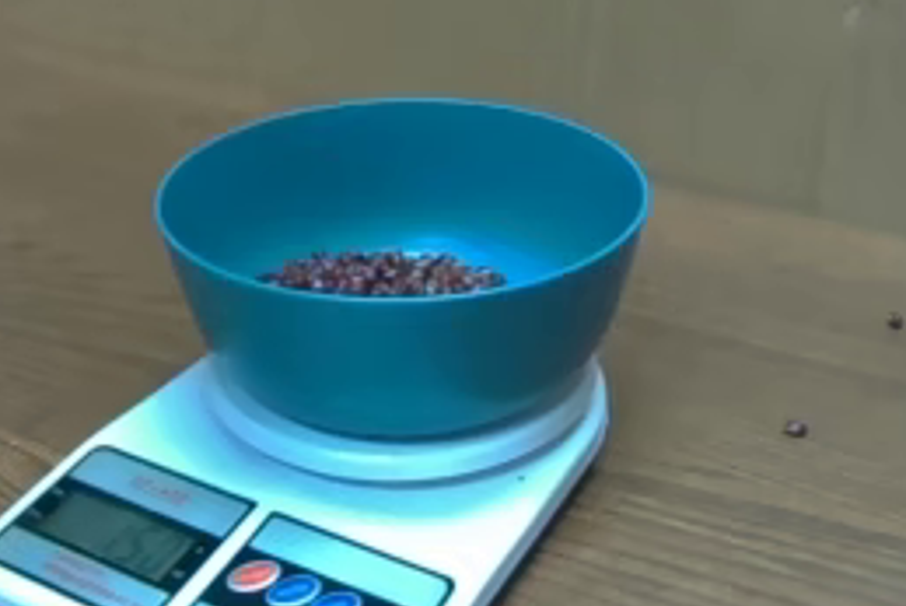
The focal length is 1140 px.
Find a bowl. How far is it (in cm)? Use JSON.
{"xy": [494, 183], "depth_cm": 46.6}
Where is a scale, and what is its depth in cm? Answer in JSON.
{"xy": [264, 555], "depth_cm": 35.0}
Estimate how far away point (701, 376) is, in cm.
48.4
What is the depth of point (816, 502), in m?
0.411
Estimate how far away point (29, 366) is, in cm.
48.0
